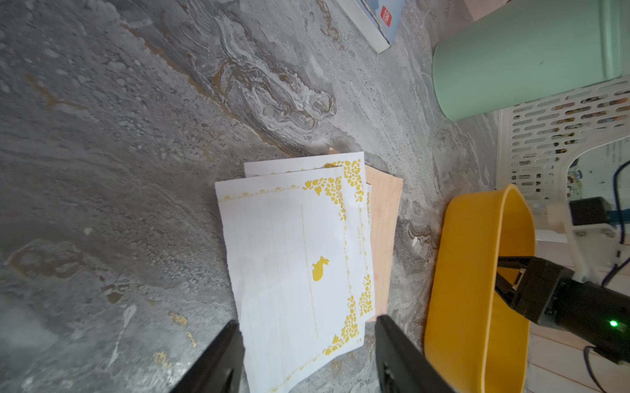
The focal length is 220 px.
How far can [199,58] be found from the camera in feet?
0.433

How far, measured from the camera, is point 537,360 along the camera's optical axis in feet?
1.841

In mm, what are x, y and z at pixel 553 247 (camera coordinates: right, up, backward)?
(653, -114, -587)

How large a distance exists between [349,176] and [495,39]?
22.1 centimetres

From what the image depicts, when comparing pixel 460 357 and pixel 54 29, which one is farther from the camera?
pixel 460 357

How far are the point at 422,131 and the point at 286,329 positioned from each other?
25.3 centimetres

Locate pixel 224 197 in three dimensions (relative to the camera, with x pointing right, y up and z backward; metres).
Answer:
(-0.049, 0.002, -0.127)

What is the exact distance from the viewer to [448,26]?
31.1 cm

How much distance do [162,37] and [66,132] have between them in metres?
0.066

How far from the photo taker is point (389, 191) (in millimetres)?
228

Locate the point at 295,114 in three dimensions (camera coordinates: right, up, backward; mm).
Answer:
(-11, 62, -168)

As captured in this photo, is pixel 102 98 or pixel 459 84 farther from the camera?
pixel 459 84

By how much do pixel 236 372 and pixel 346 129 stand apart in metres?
0.178

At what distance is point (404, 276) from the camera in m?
0.246

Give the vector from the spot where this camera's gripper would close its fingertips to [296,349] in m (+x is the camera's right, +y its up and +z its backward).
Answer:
(-0.010, -0.050, -0.064)

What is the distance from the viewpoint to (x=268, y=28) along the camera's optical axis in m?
0.157

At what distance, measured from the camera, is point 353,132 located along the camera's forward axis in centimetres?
20.3

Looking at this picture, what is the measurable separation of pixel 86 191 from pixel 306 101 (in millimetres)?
143

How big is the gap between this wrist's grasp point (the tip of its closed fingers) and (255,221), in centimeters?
6.9

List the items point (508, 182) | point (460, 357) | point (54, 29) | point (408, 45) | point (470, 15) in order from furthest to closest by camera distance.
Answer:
1. point (508, 182)
2. point (470, 15)
3. point (408, 45)
4. point (460, 357)
5. point (54, 29)

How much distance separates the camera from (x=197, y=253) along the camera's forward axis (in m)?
0.130

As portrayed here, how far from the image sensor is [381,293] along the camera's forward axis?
0.221 metres

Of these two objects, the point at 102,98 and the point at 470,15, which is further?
the point at 470,15

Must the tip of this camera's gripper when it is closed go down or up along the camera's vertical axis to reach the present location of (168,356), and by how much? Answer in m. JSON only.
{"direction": "down", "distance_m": 0.030}

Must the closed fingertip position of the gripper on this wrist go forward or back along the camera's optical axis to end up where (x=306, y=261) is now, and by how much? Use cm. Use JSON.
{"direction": "forward", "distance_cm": 7.0}

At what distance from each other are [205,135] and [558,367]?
34.81 inches

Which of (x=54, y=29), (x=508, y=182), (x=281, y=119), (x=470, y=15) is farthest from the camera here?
(x=508, y=182)
